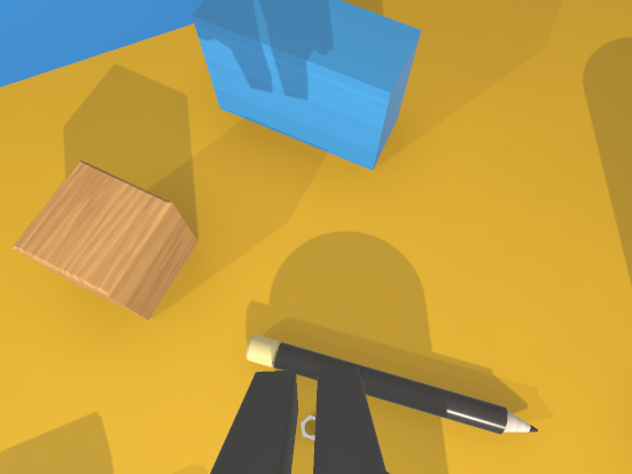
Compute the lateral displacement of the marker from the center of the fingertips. Right by 1.3 inches
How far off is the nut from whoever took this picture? Roughly 7.8 inches
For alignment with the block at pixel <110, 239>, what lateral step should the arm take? Left by 3.3 inches
